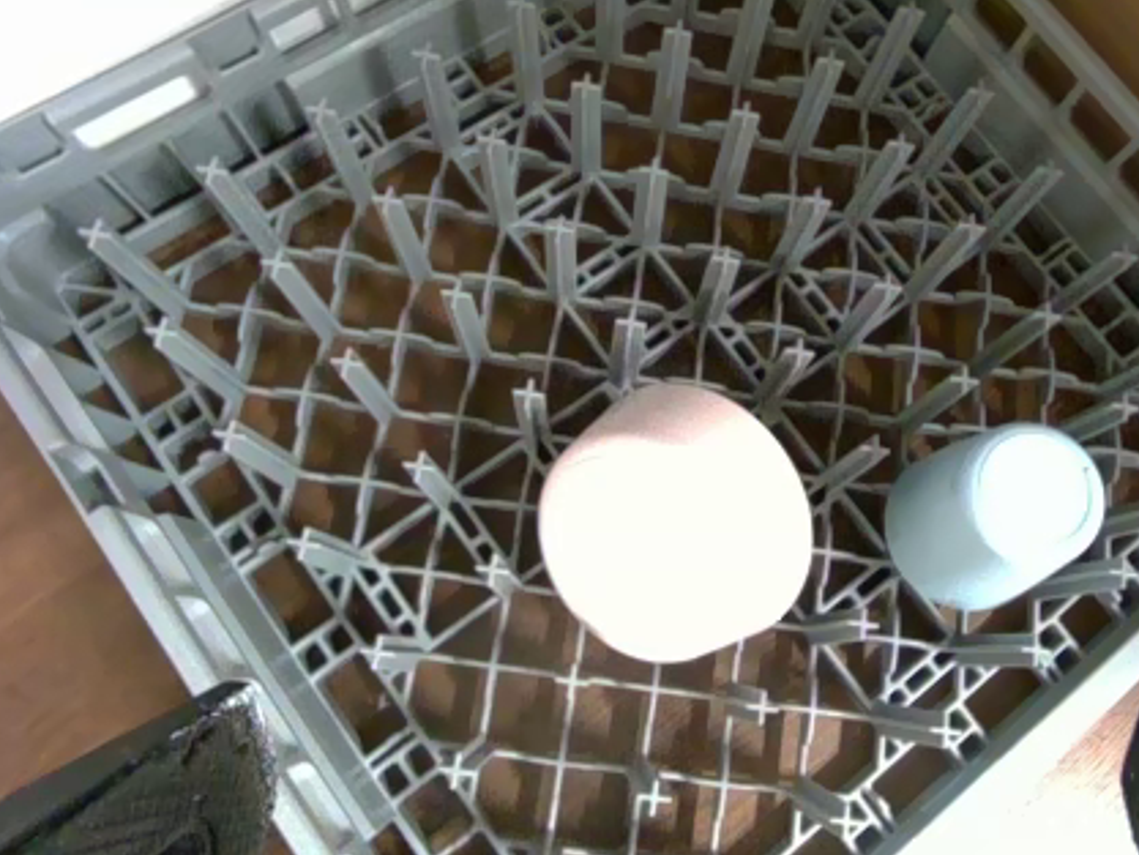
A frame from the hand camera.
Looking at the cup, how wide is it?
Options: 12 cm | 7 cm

7 cm

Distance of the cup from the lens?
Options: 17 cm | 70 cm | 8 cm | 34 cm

34 cm

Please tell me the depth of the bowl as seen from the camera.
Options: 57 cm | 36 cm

36 cm

